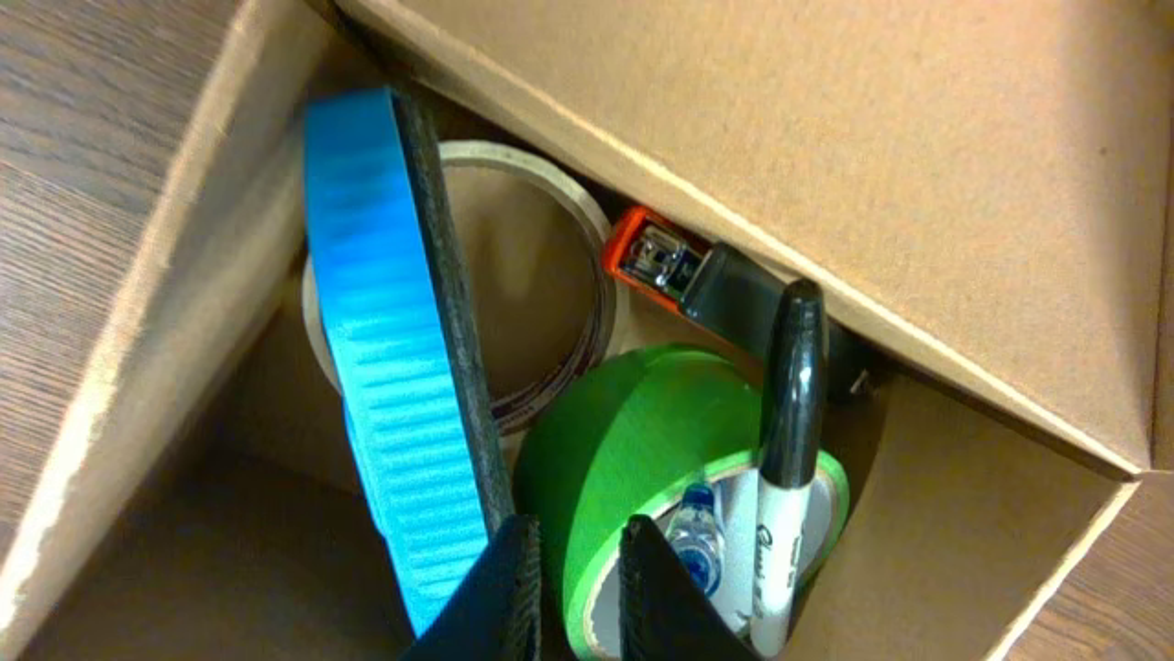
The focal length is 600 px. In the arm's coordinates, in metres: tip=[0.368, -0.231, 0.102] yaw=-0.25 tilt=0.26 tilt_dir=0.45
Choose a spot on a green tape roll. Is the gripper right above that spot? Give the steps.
Green tape roll: at (646, 430)
Where the gripper would land: (521, 343)
Offset right in the image ≈ 0.026 m
Offset up in the image ≈ -0.007 m
Image right, in the arm's axes = (cos(yaw), sin(yaw)) = (cos(-0.25), sin(-0.25)) = (0.969, -0.247)
Image up, in the arm's axes = (-sin(yaw), cos(yaw)) = (0.247, 0.969)
Move = offset right × image right + offset up × image up = 0.026 × (0.969, -0.247) + (-0.007) × (0.247, 0.969) = (0.023, -0.013) m
New position = tip + move = (0.368, -0.231) + (0.023, -0.013) = (0.391, -0.244) m
Distance to move = √(0.023² + (-0.013)²) = 0.026 m
Lined up (within 0.02 m)? 0.026 ≥ 0.02, so no
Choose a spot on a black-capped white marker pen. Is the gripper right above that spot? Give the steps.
Black-capped white marker pen: at (797, 360)
Where the gripper would land: (521, 343)
Offset right in the image ≈ 0.049 m
Offset up in the image ≈ 0.020 m (measured parallel to the ground, though from here the point appears below the landing spot)
Image right, in the arm's axes = (cos(yaw), sin(yaw)) = (cos(-0.25), sin(-0.25)) = (0.969, -0.247)
Image up, in the arm's axes = (-sin(yaw), cos(yaw)) = (0.247, 0.969)
Move = offset right × image right + offset up × image up = 0.049 × (0.969, -0.247) + 0.020 × (0.247, 0.969) = (0.052, 0.007) m
New position = tip + move = (0.368, -0.231) + (0.052, 0.007) = (0.420, -0.224) m
Distance to move = √(0.052² + 0.007²) = 0.052 m
Lined up (within 0.02 m)? 0.052 ≥ 0.02, so no
